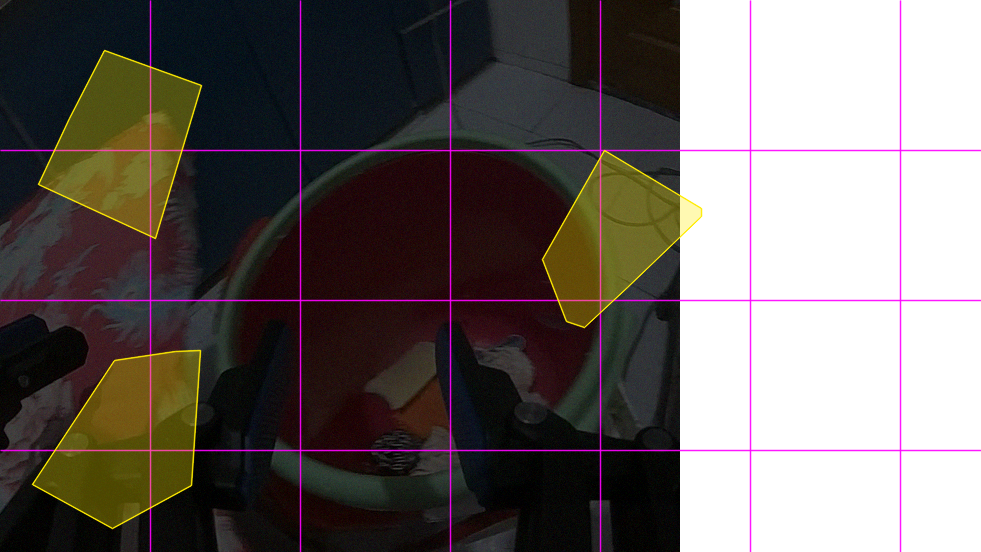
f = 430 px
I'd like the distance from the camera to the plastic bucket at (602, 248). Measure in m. 0.200
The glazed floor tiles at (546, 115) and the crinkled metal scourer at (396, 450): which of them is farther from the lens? glazed floor tiles
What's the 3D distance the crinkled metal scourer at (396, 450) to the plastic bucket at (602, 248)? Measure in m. 0.269
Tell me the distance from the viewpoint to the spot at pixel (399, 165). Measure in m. 0.314
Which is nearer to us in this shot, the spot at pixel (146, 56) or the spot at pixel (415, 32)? spot at pixel (146, 56)
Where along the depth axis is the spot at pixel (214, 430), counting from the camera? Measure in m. 0.079
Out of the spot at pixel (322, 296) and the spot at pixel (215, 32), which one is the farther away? spot at pixel (215, 32)
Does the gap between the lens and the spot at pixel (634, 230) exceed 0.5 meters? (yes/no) yes
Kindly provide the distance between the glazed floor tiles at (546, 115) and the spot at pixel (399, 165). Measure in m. 0.953
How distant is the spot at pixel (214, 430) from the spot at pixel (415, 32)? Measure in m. 1.144
